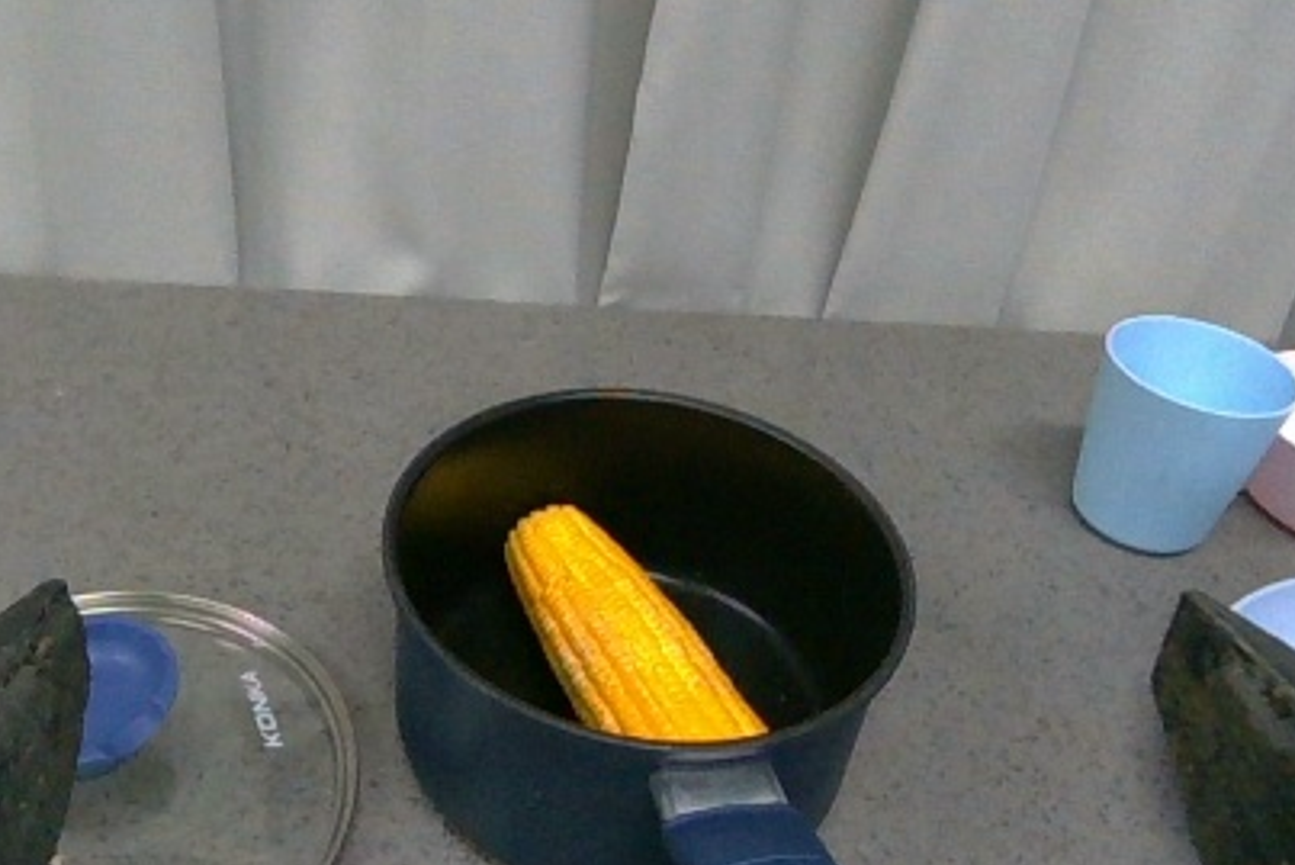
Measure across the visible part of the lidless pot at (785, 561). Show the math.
Physical size ≈ 13.0 cm
Opposite edges: (432, 800), (848, 760)
Size in the image = √((848 − 432)² + (800 − 760)²) = 418 px
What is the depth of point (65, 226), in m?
0.686
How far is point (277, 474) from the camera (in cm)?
57.0
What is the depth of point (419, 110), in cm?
65.2
